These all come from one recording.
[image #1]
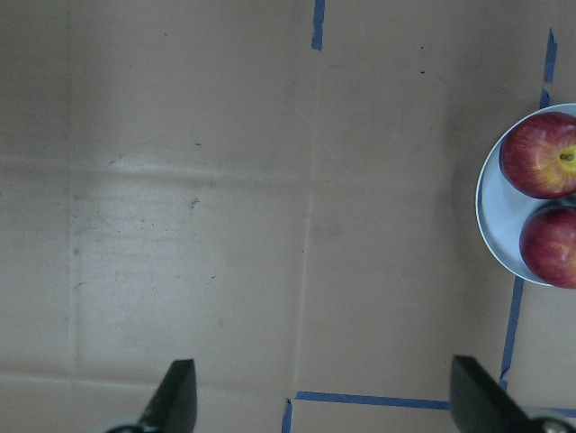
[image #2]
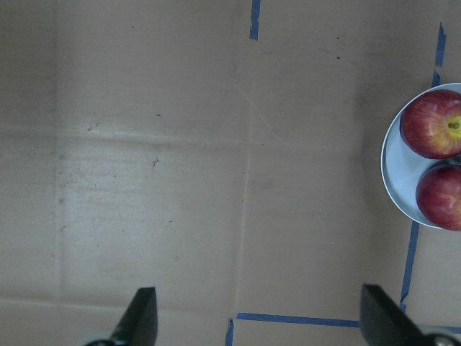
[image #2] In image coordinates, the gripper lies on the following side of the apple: left.
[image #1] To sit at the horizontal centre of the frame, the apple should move left.
